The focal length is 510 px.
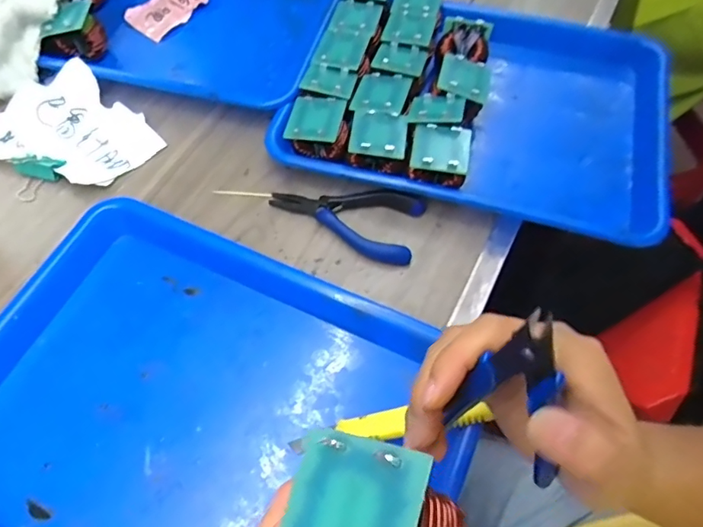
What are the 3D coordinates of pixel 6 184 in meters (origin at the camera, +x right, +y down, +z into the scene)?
(-0.312, -0.071, 0.444)

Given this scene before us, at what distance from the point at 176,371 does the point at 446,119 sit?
0.29 metres

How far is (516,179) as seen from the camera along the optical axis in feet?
1.47

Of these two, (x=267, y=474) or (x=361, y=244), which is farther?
(x=361, y=244)

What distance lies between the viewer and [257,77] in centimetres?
51.5

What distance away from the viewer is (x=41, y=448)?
0.34 meters

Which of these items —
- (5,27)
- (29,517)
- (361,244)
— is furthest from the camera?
(5,27)

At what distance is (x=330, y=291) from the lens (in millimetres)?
372

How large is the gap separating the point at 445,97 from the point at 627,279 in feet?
1.20

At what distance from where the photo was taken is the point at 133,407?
35.4cm

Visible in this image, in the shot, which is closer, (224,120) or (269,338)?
(269,338)

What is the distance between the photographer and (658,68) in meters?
0.51

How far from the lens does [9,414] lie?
343 millimetres

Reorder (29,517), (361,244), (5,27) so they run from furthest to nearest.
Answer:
1. (5,27)
2. (361,244)
3. (29,517)

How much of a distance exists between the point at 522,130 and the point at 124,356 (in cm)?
39.8

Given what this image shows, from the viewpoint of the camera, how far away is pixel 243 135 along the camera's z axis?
18.75 inches

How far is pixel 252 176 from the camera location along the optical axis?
450 millimetres

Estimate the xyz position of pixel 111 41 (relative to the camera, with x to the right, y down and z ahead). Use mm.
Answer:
(-261, -241, 536)

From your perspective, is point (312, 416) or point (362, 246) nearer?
point (312, 416)

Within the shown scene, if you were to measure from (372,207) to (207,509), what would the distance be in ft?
0.85

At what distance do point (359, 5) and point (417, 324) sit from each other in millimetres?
332

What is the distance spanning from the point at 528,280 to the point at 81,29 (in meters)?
0.59

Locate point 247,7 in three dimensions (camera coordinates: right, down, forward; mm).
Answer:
(-120, -294, 576)
